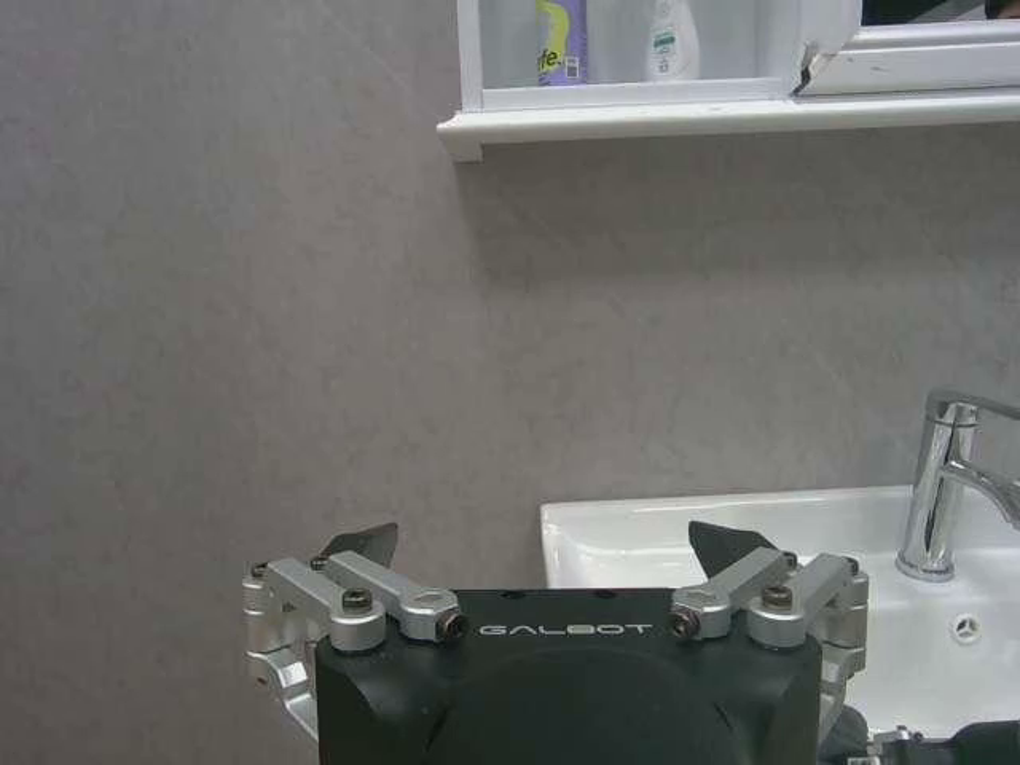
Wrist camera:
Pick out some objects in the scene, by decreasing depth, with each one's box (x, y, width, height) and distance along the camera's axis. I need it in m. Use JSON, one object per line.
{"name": "chrome faucet", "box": [896, 389, 124, 193], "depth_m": 0.601}
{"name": "white sink", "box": [542, 488, 478, 250], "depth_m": 0.593}
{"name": "white wall cabinet", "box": [438, 0, 582, 161], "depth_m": 0.570}
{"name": "white plastic bottle", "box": [647, 0, 53, 81], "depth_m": 0.538}
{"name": "purple and green bottle", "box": [537, 0, 51, 86], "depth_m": 0.535}

